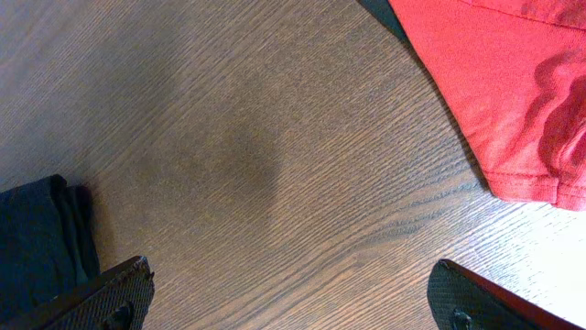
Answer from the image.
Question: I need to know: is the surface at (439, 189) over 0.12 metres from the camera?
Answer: Yes.

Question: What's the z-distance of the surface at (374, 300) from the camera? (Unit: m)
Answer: The surface at (374, 300) sits about 0.204 metres away.

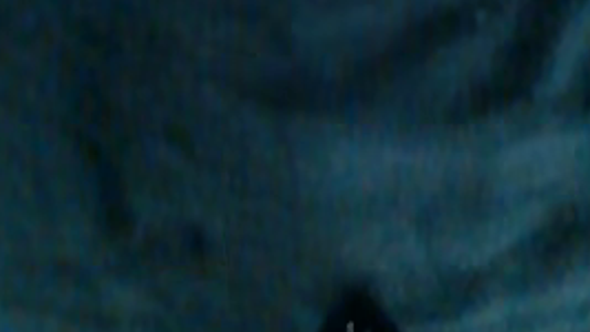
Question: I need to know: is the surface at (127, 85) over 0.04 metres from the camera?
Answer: Yes.

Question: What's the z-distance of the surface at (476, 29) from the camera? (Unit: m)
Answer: The surface at (476, 29) sits about 0.085 metres away.

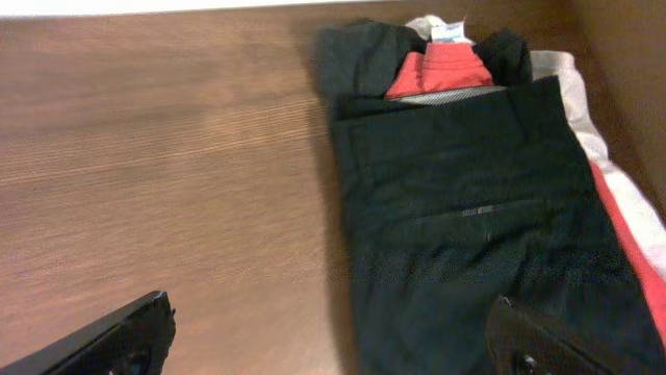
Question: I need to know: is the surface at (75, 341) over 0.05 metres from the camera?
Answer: Yes.

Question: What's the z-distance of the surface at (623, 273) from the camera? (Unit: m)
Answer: The surface at (623, 273) sits about 0.267 metres away.

